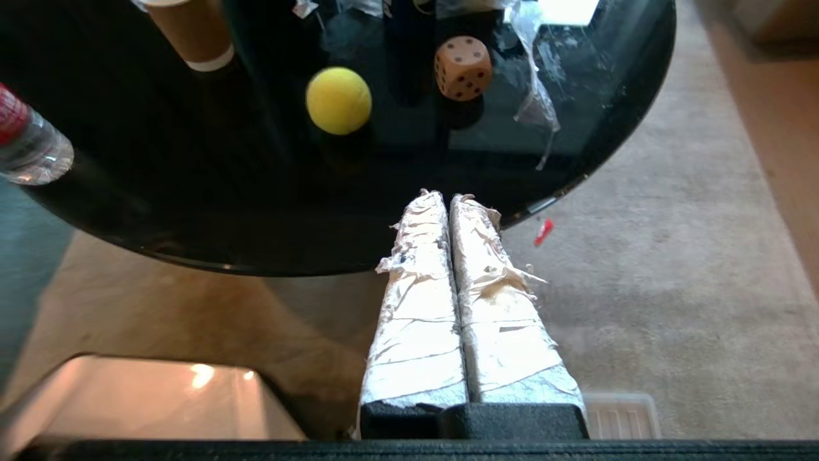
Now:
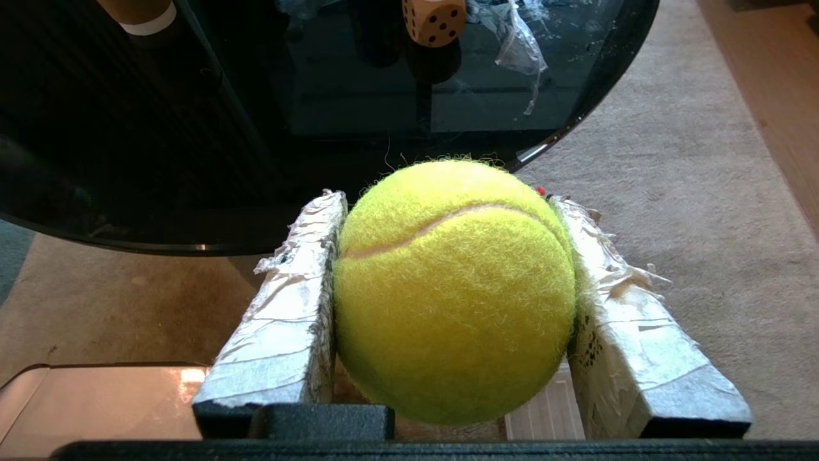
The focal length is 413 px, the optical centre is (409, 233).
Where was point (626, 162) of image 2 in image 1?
[634, 202]
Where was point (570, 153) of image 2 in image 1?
[581, 190]
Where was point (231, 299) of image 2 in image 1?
[250, 303]
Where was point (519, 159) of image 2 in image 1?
[529, 210]
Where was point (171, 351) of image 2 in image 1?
[193, 348]
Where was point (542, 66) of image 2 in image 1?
[556, 127]
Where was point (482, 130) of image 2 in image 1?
[497, 181]
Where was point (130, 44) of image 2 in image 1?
[191, 77]
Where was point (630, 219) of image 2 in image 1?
[634, 258]
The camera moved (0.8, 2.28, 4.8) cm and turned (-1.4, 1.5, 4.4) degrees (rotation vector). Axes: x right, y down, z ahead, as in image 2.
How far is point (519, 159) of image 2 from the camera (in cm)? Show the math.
In image 1: (529, 210)
Lens distortion: small
Without the rotation = (529, 210) rotated by (1.4, -1.5, -4.4) degrees = (515, 191)
Disparity in y = 191 − 159 = 32 px
Pixels from centre = 191 − 233 = -42 px
Depth = (focal length × move down − pixels from centre × move ahead) ÷ disparity = (413 × 2.28 − (-42) × 4.8) ÷ 32 = (941.64 − (-201.6)) ÷ 32 = 1143.24 ÷ 32 = 35.7 cm
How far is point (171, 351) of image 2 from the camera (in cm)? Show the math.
In image 1: (193, 348)
Lens distortion: small
Without the rotation = (193, 348) rotated by (1.4, -1.5, -4.4) degrees = (190, 355)
Disparity in x = 190 − 171 = 19 px
Pixels from centre = 190 − 409 = -219 px
Depth = (focal length × move right − pixels from centre × move ahead) ÷ disparity = (413 × 0.8 − (-219) × 4.8) ÷ 19 = (330.4 − (-1051.2)) ÷ 19 = 1381.6 ÷ 19 = 72.7 cm
